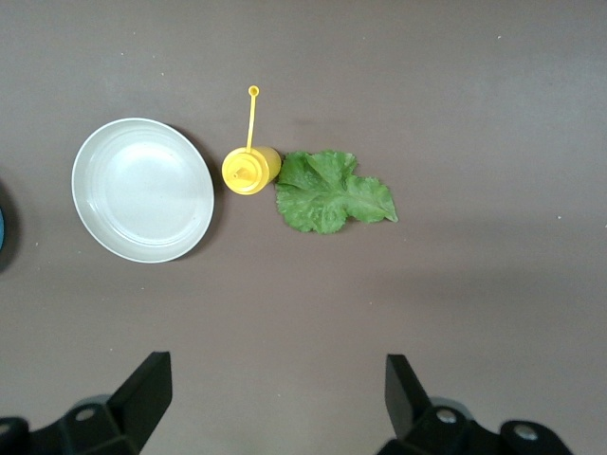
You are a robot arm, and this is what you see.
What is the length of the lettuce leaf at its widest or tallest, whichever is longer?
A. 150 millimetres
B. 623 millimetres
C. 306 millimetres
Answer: A. 150 millimetres
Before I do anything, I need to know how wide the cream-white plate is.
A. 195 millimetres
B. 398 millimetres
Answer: A. 195 millimetres
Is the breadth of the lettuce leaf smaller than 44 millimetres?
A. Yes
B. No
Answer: B. No
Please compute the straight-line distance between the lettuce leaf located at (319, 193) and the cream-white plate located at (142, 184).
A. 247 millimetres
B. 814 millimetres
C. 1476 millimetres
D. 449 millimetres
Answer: A. 247 millimetres
